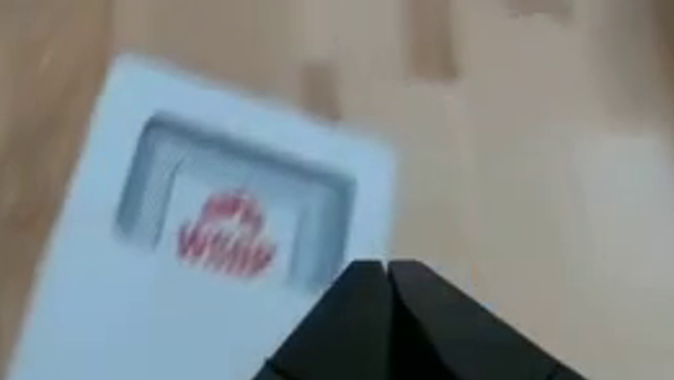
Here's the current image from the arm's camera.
Question: Determine whether the card at <184, 277> is positioned at a distance of less than 0.21 m from the camera. Return a boolean.
Answer: true

Question: Determine whether the spot at pixel <357, 171> is positioned at a distance of less than 0.3 m from the camera. Return a boolean.
Answer: true

Question: Determine whether the spot at pixel <145, 122> is positioned at a distance of less than 0.26 m from the camera. Return a boolean.
Answer: true

Question: Determine whether the spot at pixel <530, 355> is positioned at a distance of less than 0.051 m from the camera. Return a boolean.
Answer: false

